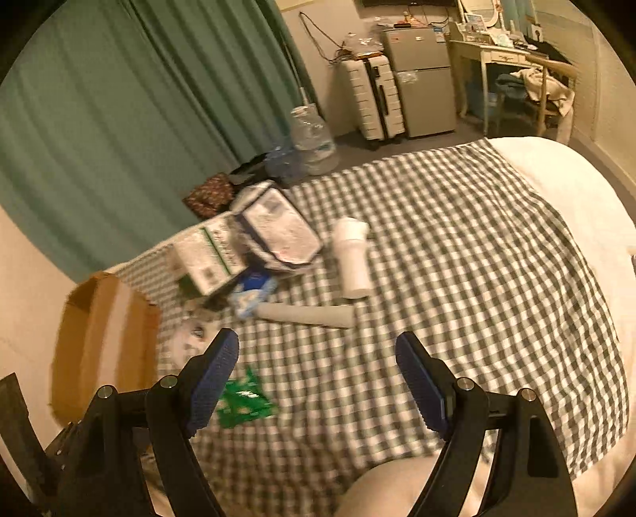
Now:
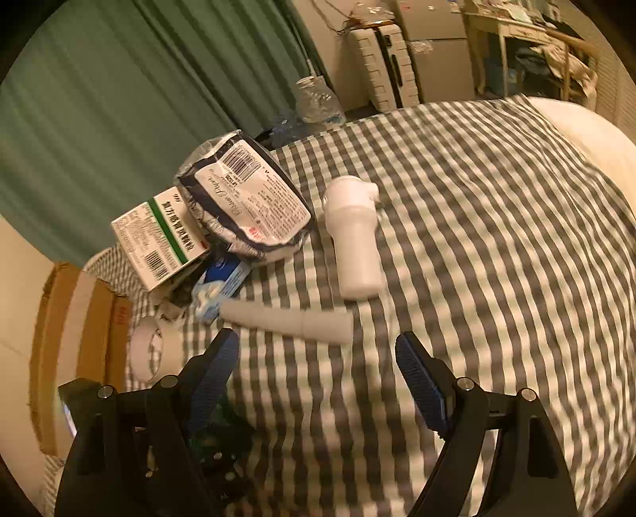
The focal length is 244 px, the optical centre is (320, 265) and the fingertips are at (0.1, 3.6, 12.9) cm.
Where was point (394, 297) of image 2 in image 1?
[379, 296]
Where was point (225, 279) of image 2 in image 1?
[260, 288]
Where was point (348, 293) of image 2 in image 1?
[348, 295]
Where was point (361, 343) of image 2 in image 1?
[357, 326]
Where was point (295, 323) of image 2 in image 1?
[313, 316]
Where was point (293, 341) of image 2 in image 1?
[311, 328]
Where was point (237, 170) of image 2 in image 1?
[272, 210]
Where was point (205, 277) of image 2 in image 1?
[244, 287]
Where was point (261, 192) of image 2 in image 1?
[288, 227]
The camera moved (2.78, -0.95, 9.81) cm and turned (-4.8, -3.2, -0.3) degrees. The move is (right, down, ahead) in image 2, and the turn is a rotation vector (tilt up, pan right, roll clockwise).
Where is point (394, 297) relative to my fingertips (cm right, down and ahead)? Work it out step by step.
Match in image 1: (379, 296)
Lens distortion: small
Corrected for the turn = (379, 296) rotated by (4.8, 3.2, 0.3) degrees = (393, 276)
Shift in y = 276 - 297 = -21 px
Pixels from centre = 276 - 265 = 11 px
Depth = (focal length · move down - pixels from centre · move ahead) / shift = (244 · (-0.95) - 11 · 9.81) / (-21) = (-231.8 - 107.91) / (-21) = -339.71 / (-21) = 16.2 cm
Right of the camera ≈ 5.1 cm
Down from the camera ≈ 2.2 cm
Offset = (right, down, depth) - fingertips = (5.1, 2.2, 16.2) - (0.1, 3.6, 12.9) = (5.0, -1.4, 3.3) cm
Between the fingers? no
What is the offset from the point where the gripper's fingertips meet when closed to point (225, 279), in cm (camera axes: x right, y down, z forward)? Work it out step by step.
Match in image 1: (260, 288)
Lens distortion: too large to triangulate
Estimated depth ≈ 21.3 cm
Right of the camera ≈ -8.7 cm
Down from the camera ≈ 1.3 cm
Offset = (right, down, depth) - fingertips = (-8.7, 1.3, 21.3) - (0.1, 3.6, 12.9) = (-8.8, -2.3, 8.4) cm
Between the fingers? no
